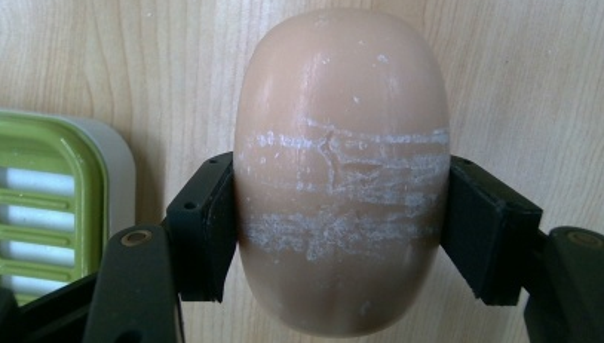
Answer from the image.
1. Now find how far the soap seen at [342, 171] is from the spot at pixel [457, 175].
About 1.3 inches apart.
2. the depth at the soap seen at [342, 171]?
Close to 2.7 inches.
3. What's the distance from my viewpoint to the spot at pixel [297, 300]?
Its depth is about 3.0 inches.
